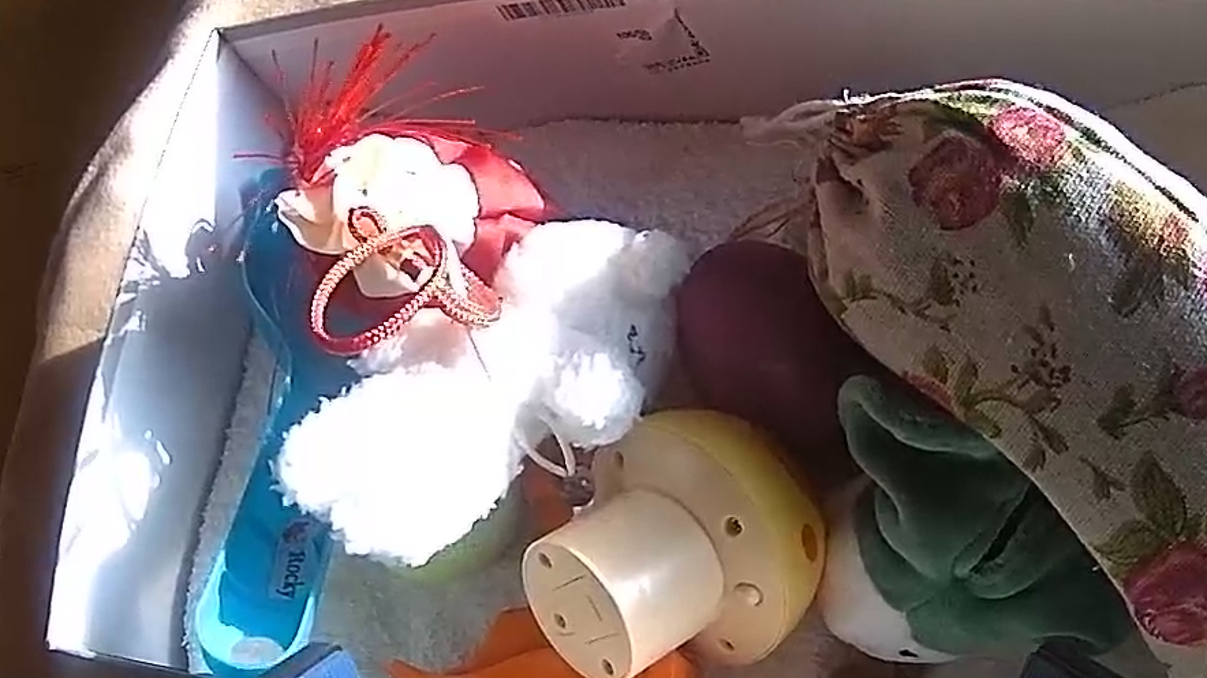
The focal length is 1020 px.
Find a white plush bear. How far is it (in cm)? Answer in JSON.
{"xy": [402, 461], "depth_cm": 21.4}
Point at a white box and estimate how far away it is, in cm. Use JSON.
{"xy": [705, 37], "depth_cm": 27.5}
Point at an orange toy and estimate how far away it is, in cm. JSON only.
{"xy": [515, 677], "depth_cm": 24.0}
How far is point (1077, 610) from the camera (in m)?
0.212
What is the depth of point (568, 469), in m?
0.233
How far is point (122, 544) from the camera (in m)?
0.253
